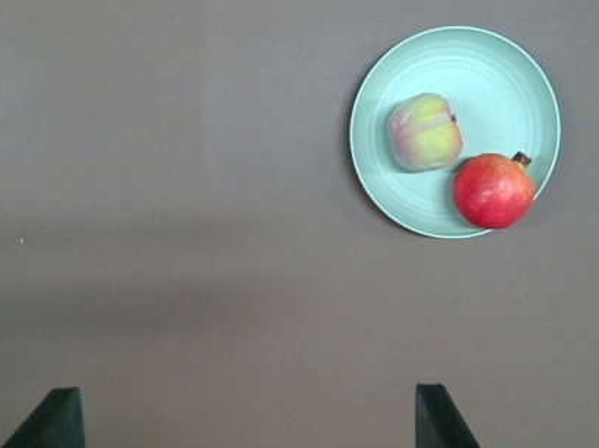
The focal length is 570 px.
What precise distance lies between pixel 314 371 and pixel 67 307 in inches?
11.36

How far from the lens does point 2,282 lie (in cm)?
63.0

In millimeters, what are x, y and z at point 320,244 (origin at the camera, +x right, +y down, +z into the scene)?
(23, 22, 635)

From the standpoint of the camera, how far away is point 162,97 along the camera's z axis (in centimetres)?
60.7

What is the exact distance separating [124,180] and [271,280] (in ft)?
0.646

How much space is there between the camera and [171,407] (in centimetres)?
65.6

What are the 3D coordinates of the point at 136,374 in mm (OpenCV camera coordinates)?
(-186, 171, 649)

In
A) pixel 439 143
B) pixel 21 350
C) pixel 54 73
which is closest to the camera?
pixel 439 143

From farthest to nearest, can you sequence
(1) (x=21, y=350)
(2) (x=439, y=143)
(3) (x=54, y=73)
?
(1) (x=21, y=350)
(3) (x=54, y=73)
(2) (x=439, y=143)

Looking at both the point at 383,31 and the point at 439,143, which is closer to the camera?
the point at 439,143

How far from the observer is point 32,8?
0.589m

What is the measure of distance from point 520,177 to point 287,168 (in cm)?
24.2

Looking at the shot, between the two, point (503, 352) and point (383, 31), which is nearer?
point (383, 31)

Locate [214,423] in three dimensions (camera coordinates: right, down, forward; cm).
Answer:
(-9.9, 22.9, 66.0)

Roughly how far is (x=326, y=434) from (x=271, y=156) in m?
0.326

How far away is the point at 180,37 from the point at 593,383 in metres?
0.611

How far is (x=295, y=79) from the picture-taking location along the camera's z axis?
1.999 feet

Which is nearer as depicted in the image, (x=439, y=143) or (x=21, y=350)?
(x=439, y=143)

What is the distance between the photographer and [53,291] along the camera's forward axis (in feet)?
2.076

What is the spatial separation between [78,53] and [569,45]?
53.7 cm

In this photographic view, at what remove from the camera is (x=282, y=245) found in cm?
63.4

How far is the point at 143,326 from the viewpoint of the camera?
64.2 centimetres

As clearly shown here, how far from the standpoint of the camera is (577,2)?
0.606 m
